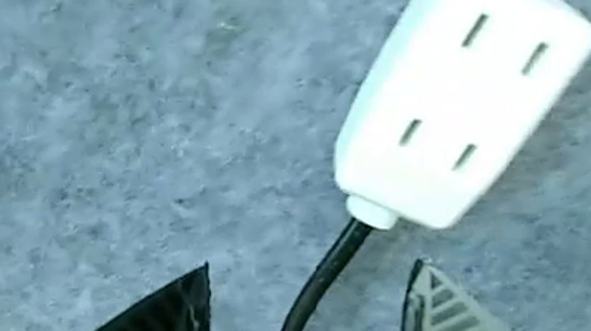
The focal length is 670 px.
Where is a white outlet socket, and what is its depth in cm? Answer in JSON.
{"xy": [464, 91], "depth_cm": 12.3}
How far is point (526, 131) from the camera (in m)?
0.127
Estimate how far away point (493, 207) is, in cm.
16.0
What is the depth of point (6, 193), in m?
0.162
